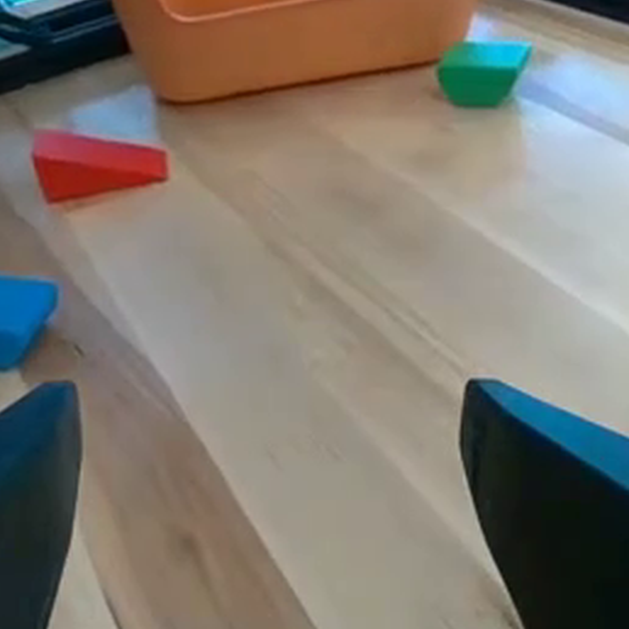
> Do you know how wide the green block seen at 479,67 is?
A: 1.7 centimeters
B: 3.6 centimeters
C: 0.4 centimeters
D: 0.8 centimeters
B
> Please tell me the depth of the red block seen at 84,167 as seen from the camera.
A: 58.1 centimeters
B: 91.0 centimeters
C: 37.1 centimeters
C
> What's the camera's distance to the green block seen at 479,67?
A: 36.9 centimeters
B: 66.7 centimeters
A
